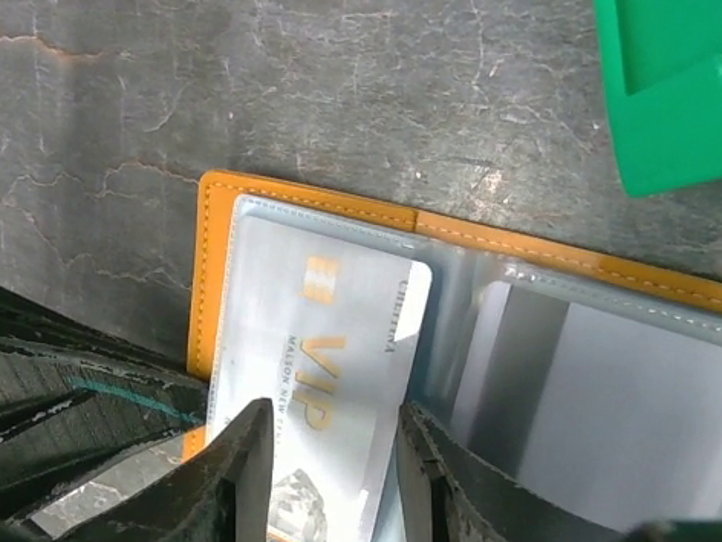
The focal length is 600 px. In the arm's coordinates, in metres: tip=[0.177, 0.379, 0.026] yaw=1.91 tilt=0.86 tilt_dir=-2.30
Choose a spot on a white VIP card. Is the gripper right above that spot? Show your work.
White VIP card: at (321, 311)
Where the gripper would land: (340, 410)
Error right in the picture ≈ -0.005 m
Error up in the picture ≈ 0.025 m
Picture right, in the arm's axes = (cos(yaw), sin(yaw)) = (cos(1.91), sin(1.91)) = (-0.333, 0.943)
Picture up, in the arm's axes = (-sin(yaw), cos(yaw)) = (-0.943, -0.333)
Move = error right · picture right + error up · picture up = -0.005 · (-0.333, 0.943) + 0.025 · (-0.943, -0.333) = (-0.022, -0.013) m
New position = tip + move = (0.177, 0.379) + (-0.022, -0.013) = (0.155, 0.366) m
Distance to move = √((-0.022)² + (-0.013)²) = 0.026 m
Lined up (within 0.02 m)? 0.026 ≥ 0.02, so no
